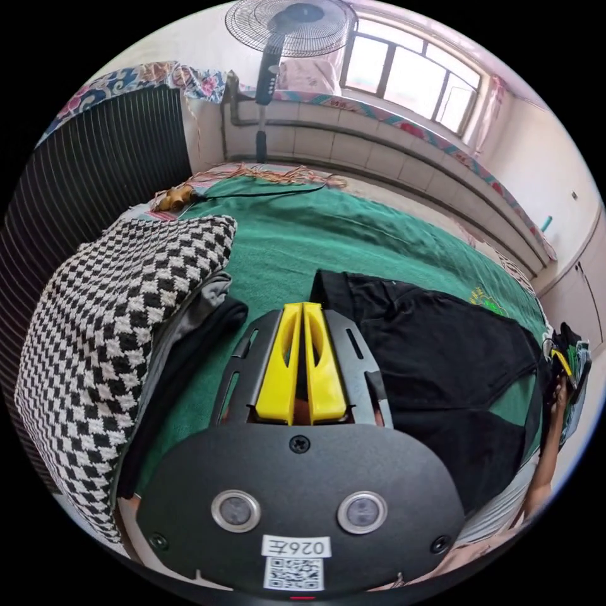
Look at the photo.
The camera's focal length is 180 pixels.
- Of point x=429, y=266 and point x=226, y=456, which is a longer way from the camera?
[1] point x=429, y=266
[2] point x=226, y=456
- [1] point x=429, y=266
- camera-to-point x=350, y=226 minus camera-to-point x=406, y=331?
[1] 0.038 metres
[2] 0.082 metres
[3] 0.174 metres
- [3] 0.174 metres
- Please estimate how far point x=406, y=331 lies from point x=400, y=263.
[1] 0.234 metres
[2] 0.119 metres
[3] 0.060 metres
- [1] 0.234 metres
- Find which of point x=398, y=202 and point x=400, y=263 lies farther from the camera.
[1] point x=398, y=202
[2] point x=400, y=263
- [1] point x=398, y=202
- Judging from the image, how far is point x=294, y=259 from point x=398, y=202?
[1] 0.654 metres
[2] 1.304 metres
[3] 2.603 metres
[4] 0.327 metres
- [1] 0.654 metres
- What's the distance to point x=294, y=259 from the camera position?
[1] 0.160 metres
[2] 0.101 metres
[3] 0.401 metres
[4] 0.253 metres
- [3] 0.401 metres
- Distance from point x=429, y=266 to point x=350, y=226?
[1] 0.493 metres
[2] 0.163 metres
[3] 0.283 metres
[4] 0.858 metres
- [3] 0.283 metres
